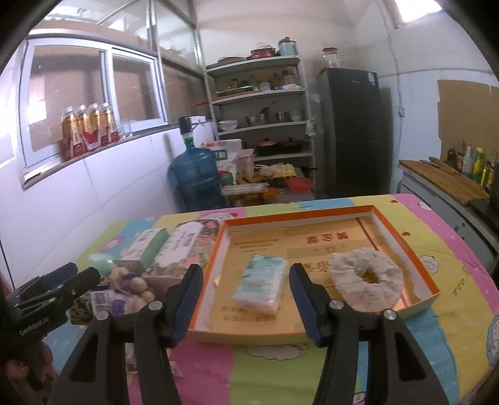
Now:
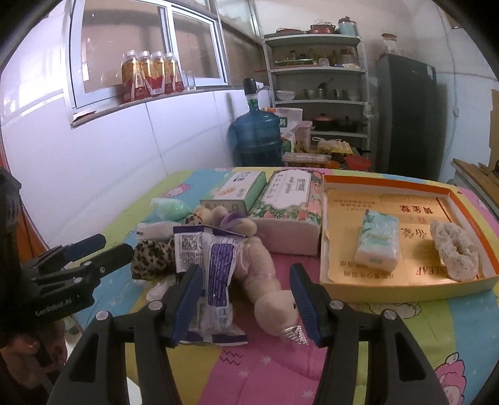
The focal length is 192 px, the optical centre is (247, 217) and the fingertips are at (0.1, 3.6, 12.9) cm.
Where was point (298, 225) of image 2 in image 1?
[175, 281]
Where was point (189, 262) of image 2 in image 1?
[102, 312]
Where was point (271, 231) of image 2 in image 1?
[159, 285]
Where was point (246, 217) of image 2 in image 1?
[140, 275]
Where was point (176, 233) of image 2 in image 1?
[92, 292]
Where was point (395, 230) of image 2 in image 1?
[277, 273]
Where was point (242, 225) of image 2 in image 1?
[135, 282]
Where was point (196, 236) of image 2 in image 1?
[104, 293]
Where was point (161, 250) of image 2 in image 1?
[85, 304]
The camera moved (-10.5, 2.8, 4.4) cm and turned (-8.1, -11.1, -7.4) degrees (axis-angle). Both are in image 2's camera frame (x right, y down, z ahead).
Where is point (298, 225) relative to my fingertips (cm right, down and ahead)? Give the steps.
Match in image 1: (175, 281)
Lens distortion: too large to triangulate
Depth by eye ≈ 19.4 cm
Right of the camera = (x - centre x) · depth / focal length = (298 - 247) · 19.4 / 192 = 5.2 cm
Down from the camera = (y - centre y) · depth / focal length = (225 - 217) · 19.4 / 192 = 0.8 cm
Offset = (right, down, depth) - fingertips = (5.2, 0.8, 19.4) - (0.1, 3.6, 12.9) = (5.1, -2.8, 6.5) cm
Would closing now pinch that exact spot? no
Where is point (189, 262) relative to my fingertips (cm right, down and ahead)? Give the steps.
Match in image 1: (102, 312)
Lens distortion: too large to triangulate
Depth by eye ≈ 17.1 cm
Right of the camera ≈ -5.4 cm
Down from the camera ≈ 4.2 cm
Offset = (right, down, depth) - fingertips = (-5.4, 4.2, 17.1) - (0.1, 3.6, 12.9) = (-5.5, 0.6, 4.2) cm
Would closing now pinch that exact spot? no
